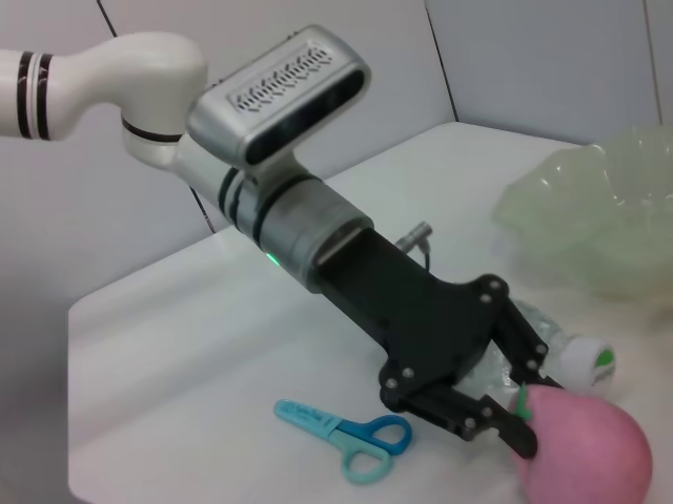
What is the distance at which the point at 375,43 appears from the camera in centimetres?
89.7

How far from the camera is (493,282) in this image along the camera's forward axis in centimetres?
34.1

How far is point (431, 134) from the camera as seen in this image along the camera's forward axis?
37.28 inches

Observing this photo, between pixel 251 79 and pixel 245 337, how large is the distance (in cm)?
33.6

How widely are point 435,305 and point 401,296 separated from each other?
19 mm

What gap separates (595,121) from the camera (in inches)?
27.06

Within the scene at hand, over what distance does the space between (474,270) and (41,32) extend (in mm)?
560

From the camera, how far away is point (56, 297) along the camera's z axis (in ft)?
2.725

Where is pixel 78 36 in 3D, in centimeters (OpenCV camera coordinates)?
(-31.0, -25.4, 75.1)

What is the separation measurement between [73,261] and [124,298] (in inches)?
3.96

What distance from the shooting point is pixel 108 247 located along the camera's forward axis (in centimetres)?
83.9

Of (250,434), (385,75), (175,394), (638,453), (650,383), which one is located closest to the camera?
(638,453)

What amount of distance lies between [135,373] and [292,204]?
32.7cm

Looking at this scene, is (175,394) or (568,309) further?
(175,394)

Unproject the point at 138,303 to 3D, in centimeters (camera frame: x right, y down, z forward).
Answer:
(-24.2, 6.0, 75.6)

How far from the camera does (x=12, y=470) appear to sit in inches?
34.58

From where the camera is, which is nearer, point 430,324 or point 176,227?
point 430,324

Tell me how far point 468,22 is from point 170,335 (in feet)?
1.761

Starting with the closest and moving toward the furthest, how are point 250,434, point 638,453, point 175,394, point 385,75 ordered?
point 638,453 → point 250,434 → point 175,394 → point 385,75

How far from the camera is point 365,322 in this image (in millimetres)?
338

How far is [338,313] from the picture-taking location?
0.581 m

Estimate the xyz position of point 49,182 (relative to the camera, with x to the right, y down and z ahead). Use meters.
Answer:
(-0.359, -0.087, 0.785)
